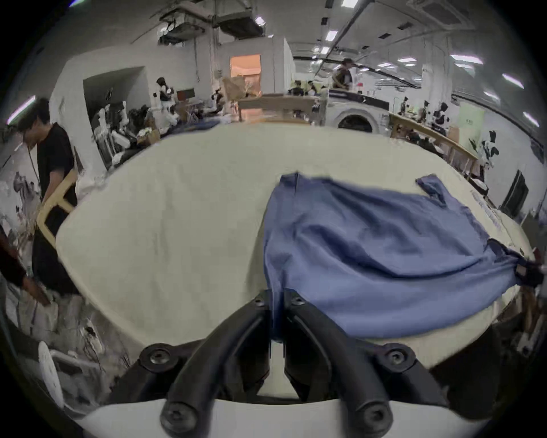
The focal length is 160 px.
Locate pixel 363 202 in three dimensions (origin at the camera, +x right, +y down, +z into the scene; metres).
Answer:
(0.167, -0.033, 0.274)

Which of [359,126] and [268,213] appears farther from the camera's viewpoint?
[359,126]

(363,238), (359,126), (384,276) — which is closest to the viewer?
(384,276)

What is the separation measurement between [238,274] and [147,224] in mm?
218

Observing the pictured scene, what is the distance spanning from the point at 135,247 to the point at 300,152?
49.6cm

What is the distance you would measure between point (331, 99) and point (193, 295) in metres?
1.536

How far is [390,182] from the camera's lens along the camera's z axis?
1.208ft

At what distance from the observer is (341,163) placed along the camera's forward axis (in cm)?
43.6

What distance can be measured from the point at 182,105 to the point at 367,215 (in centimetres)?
488.8

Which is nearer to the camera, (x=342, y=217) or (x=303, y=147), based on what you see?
(x=342, y=217)

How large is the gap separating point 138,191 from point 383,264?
0.552 metres

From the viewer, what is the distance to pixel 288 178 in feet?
1.078

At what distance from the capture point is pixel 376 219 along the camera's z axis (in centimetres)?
23.7

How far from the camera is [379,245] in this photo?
20.0 cm

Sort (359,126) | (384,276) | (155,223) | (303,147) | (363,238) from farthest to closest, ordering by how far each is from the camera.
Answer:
(359,126)
(303,147)
(155,223)
(363,238)
(384,276)

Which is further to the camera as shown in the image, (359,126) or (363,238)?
(359,126)

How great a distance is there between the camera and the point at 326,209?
25.7 cm

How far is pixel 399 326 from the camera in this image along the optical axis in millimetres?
112

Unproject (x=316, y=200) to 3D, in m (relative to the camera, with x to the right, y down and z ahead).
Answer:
(0.074, -0.034, 0.276)

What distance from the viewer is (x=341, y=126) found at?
122.8 cm

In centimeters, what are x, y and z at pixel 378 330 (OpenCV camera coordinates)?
(10.6, 11.2, 11.7)

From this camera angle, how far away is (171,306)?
0.154 metres

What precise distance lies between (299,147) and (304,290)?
0.502m
